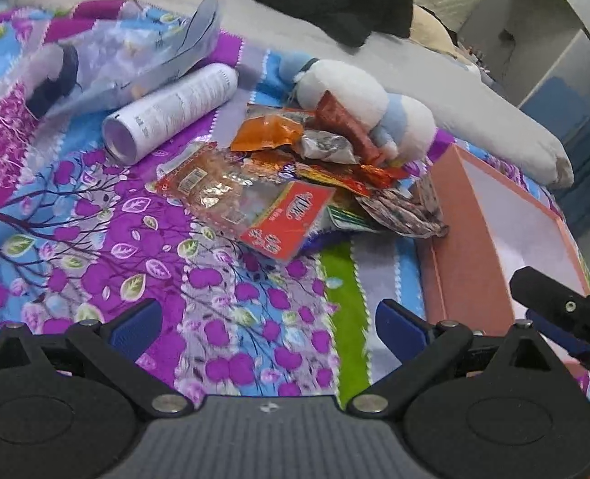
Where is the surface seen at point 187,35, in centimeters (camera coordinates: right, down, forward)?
(-11.9, -23.2, 32.3)

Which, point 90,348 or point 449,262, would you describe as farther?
point 449,262

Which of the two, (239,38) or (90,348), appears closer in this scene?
(90,348)

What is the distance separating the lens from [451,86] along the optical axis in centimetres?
77.5

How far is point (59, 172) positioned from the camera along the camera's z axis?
25.2 centimetres

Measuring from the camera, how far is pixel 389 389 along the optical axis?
6.7 centimetres

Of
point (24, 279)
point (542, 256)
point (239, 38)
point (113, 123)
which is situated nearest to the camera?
point (24, 279)

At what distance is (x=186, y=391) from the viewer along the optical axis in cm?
22.8

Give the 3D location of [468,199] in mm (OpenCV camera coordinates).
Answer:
(210, -46, 373)

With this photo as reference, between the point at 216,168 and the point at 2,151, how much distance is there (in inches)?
9.58

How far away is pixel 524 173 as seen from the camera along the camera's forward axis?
841 millimetres

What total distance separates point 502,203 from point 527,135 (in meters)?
0.609

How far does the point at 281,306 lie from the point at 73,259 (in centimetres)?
18.8

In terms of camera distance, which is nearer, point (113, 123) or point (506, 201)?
point (113, 123)

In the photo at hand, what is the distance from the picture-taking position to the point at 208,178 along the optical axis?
0.346 metres

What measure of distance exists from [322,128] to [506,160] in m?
0.635

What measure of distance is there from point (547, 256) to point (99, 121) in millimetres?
754

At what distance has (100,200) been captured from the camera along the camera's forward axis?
0.922 ft

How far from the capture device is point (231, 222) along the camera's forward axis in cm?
31.9

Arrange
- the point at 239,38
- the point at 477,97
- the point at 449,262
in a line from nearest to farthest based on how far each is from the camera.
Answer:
the point at 449,262 → the point at 239,38 → the point at 477,97

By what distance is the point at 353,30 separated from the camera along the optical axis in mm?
649

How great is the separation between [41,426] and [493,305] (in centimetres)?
35.2

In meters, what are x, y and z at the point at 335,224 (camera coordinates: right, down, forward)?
(0.044, -0.016, 0.364)
